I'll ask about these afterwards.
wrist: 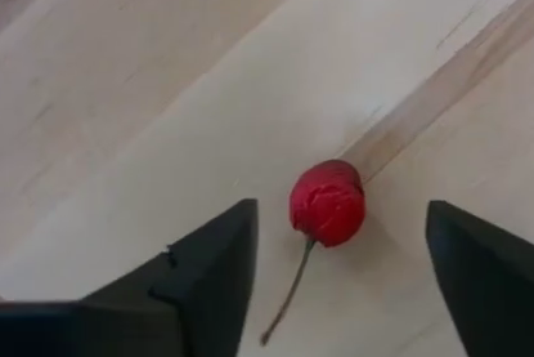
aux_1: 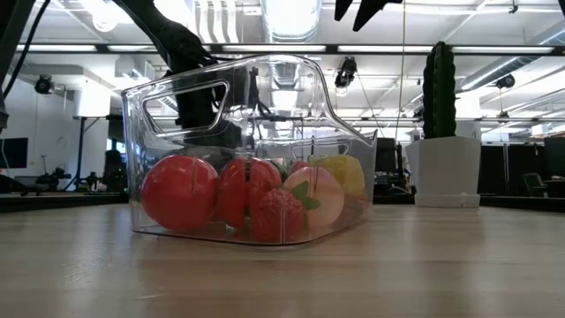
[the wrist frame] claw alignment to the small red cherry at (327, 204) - left 0.2 inches and up 0.2 inches
